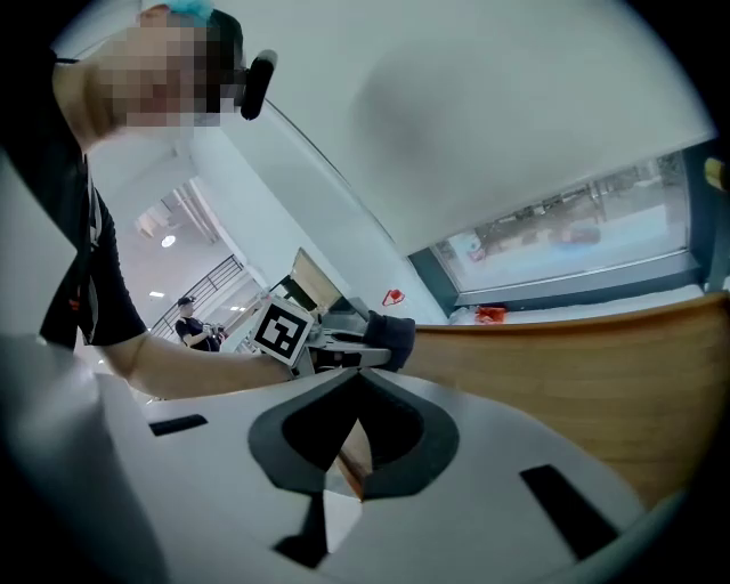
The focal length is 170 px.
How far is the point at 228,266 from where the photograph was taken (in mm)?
5524

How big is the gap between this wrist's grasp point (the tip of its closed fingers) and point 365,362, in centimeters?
13.2

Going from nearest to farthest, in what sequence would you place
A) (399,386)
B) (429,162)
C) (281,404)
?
(281,404) → (399,386) → (429,162)

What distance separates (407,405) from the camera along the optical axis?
2.56 inches

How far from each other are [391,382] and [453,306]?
707 millimetres

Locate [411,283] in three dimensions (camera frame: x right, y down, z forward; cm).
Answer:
(18.3, -0.7, 62.1)

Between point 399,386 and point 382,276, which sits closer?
point 399,386

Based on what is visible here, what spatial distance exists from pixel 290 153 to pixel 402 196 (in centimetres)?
41.2

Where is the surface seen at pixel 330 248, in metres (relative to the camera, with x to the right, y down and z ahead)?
(-0.093, -0.110, 0.498)

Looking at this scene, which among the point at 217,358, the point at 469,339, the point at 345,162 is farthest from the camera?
the point at 345,162

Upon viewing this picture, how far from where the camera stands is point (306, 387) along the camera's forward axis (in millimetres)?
78

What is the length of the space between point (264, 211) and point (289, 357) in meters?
0.625

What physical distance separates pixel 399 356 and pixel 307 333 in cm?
14.2

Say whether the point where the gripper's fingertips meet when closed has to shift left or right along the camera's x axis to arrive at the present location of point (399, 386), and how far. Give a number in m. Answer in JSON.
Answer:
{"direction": "right", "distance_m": 0.027}

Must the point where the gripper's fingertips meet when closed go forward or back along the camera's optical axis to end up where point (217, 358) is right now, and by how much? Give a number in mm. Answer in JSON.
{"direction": "forward", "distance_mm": 68}

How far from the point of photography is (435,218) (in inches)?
16.17

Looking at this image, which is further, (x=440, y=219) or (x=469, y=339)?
(x=440, y=219)

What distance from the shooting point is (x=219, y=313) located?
17.204 feet

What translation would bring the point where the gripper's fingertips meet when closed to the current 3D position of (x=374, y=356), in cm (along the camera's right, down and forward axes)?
(2.5, 4.7, 12.5)

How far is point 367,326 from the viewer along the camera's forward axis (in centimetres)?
24.9

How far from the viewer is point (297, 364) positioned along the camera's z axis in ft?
0.638

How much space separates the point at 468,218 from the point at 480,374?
1.080 ft

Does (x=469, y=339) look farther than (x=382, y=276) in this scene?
No

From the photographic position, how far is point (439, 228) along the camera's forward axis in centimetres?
42.1

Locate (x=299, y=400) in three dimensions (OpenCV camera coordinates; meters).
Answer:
(-0.028, 0.051, 0.066)

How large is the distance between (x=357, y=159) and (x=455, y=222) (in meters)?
0.329

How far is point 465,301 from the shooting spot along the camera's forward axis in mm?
645
